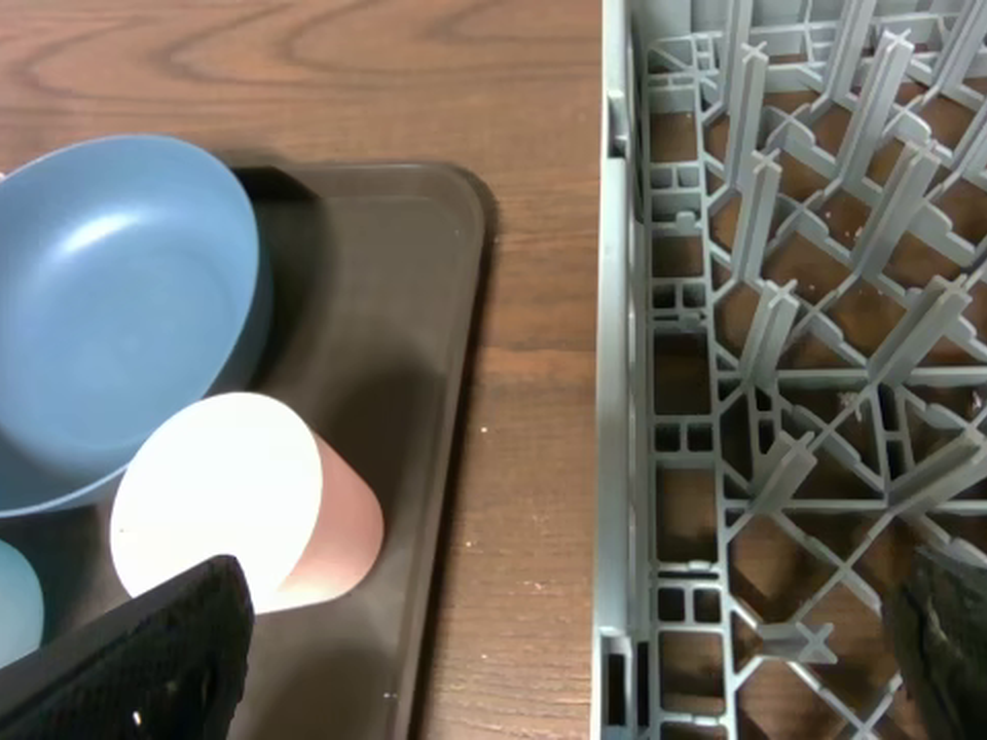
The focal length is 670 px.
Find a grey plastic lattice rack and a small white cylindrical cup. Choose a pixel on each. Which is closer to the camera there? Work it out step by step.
Grey plastic lattice rack: pixel (979, 175), depth ≈ 31.1 cm
Small white cylindrical cup: pixel (239, 490), depth ≈ 22.4 cm
Compare the depths: 22.4 < 31.1
Closer to the camera: small white cylindrical cup
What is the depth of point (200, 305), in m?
0.36
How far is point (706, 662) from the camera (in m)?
0.26
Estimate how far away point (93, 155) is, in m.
0.36
